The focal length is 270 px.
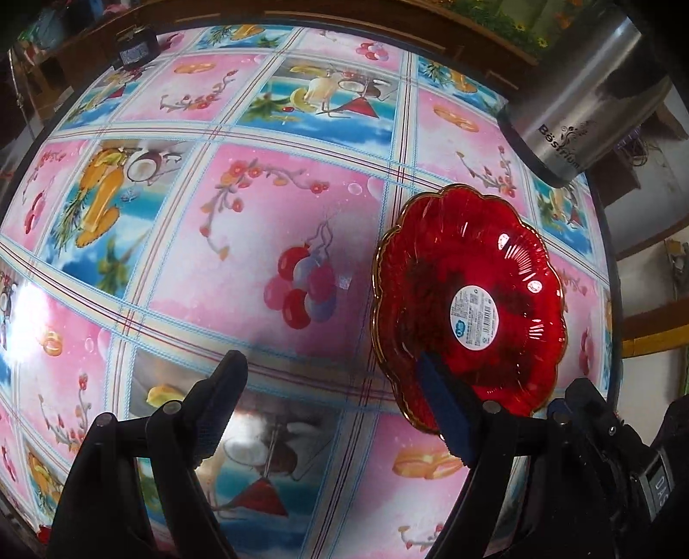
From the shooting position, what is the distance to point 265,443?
0.122 meters

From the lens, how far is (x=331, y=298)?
14.8 cm

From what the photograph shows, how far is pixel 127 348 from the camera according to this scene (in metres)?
0.122

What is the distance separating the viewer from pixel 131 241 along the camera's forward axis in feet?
0.455

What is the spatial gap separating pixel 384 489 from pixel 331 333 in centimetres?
10.5

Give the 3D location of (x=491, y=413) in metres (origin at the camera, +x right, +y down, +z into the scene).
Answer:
(0.051, 0.042, 0.066)

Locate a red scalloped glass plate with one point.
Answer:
(470, 301)

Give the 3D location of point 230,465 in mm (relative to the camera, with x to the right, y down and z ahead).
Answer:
(-57, 103, 115)

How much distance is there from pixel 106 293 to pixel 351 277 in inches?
6.34

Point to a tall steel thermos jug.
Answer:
[590,99]

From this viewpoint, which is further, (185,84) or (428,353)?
(185,84)

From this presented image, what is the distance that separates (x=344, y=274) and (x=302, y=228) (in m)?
0.038

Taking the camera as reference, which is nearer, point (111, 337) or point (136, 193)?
point (111, 337)

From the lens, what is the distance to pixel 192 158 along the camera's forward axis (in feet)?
0.525

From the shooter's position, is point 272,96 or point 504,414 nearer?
point 504,414

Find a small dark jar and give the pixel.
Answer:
(136, 50)

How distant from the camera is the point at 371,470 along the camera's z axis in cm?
12.5

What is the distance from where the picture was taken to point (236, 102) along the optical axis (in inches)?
7.09

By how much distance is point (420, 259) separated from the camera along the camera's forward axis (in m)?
0.155

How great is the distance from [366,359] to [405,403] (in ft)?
0.119
